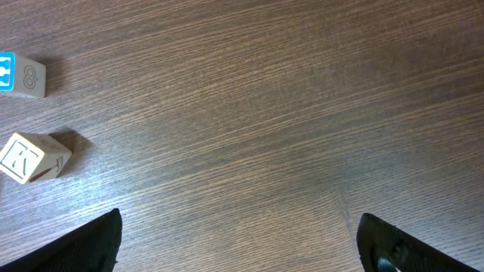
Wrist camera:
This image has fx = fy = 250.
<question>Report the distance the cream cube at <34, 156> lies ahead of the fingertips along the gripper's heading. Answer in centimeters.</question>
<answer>8.8 centimeters</answer>
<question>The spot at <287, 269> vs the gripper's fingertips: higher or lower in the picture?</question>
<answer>lower</answer>
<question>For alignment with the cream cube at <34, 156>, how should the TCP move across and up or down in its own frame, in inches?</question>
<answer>6.2 inches left / 0.8 inches down</answer>
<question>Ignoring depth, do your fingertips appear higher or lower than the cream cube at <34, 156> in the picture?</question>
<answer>lower</answer>
